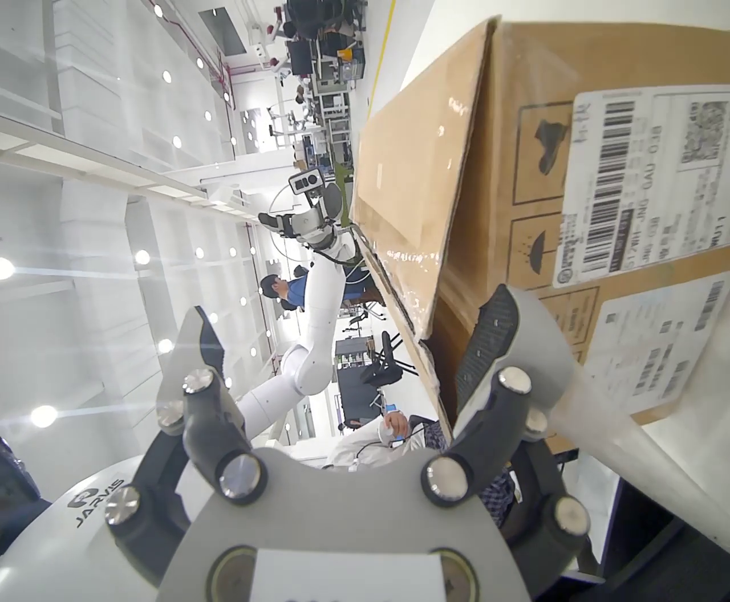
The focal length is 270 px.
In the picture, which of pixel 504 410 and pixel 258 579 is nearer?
pixel 258 579

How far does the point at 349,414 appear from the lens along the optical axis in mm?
4055

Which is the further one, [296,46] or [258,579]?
[296,46]

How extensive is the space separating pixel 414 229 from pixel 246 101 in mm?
7696

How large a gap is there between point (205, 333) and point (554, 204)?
150 millimetres

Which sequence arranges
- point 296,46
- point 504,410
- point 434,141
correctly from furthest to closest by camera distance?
1. point 296,46
2. point 434,141
3. point 504,410

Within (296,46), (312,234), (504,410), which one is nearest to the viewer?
(504,410)

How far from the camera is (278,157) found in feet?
17.630

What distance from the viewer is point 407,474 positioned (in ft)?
0.197

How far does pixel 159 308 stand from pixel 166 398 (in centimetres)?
546.5

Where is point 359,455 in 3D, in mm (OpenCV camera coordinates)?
(11, 624, 1021)

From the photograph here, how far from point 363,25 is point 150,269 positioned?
15.945 ft

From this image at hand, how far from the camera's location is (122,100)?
3.686 metres

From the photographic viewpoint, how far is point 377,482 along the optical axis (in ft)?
0.193

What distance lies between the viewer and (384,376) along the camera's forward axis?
3136mm

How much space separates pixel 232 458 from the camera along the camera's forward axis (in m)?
0.063

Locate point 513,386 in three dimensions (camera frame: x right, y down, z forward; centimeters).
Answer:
(4.3, 2.6, 7.2)

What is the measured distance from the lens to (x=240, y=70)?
5.903 meters

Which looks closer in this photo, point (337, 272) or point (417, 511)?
point (417, 511)

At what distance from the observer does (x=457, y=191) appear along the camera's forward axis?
0.382 ft

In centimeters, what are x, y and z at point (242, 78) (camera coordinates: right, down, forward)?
(-256.6, -484.2, 594.6)

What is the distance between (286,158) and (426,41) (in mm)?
5596

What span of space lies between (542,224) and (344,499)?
0.124 m
